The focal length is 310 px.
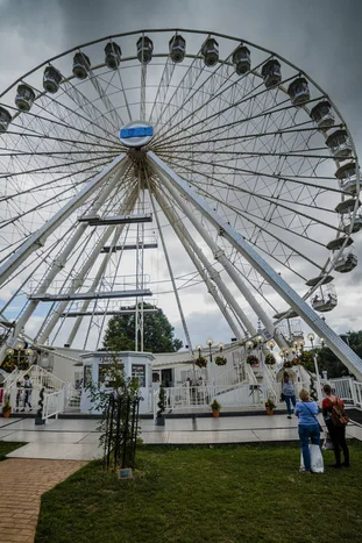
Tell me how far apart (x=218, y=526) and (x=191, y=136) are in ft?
61.6

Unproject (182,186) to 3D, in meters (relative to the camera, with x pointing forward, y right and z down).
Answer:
(17.28, 0.02, -4.50)

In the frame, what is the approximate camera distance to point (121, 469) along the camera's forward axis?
5.38m

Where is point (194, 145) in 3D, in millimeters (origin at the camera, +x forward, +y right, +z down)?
(19695, 788, -7512)

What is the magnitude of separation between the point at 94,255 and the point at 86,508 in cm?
1842

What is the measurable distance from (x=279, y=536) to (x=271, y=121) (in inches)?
739

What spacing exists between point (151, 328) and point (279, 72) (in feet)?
125

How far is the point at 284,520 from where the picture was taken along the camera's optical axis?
3.85 meters

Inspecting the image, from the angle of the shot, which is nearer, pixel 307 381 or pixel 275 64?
pixel 307 381

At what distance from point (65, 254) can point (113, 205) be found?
17.7ft

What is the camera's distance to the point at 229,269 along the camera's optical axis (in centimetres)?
1840

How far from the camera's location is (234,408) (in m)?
15.1

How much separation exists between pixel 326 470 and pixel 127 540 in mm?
4375

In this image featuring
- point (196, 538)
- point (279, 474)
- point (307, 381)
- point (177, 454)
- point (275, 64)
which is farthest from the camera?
point (275, 64)

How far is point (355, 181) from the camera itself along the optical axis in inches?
702

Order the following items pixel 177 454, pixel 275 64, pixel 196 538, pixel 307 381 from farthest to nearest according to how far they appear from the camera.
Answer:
pixel 275 64, pixel 307 381, pixel 177 454, pixel 196 538

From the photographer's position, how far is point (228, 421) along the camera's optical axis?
1186 cm

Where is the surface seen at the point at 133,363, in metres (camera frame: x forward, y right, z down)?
(15.49, -2.46, 4.74)

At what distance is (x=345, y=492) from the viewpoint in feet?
15.8

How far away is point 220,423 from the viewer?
37.0ft

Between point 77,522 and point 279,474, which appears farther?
point 279,474

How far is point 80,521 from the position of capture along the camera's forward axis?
12.3ft

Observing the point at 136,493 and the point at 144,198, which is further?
the point at 144,198
